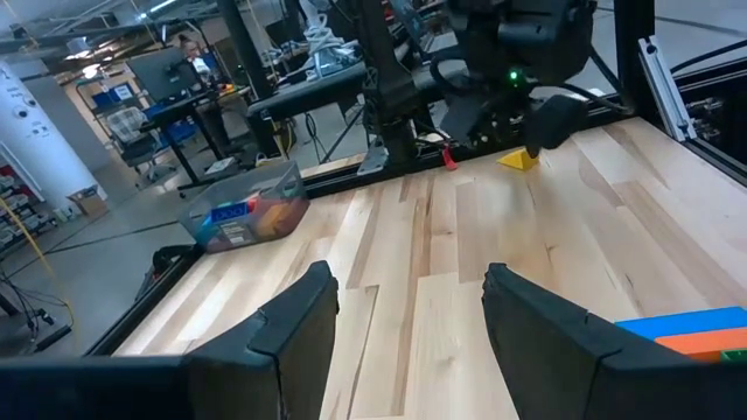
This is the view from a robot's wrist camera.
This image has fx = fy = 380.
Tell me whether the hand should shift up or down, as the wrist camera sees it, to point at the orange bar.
Down.
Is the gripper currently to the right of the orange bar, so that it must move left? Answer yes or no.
No.
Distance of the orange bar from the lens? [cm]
Around 22.4 cm.
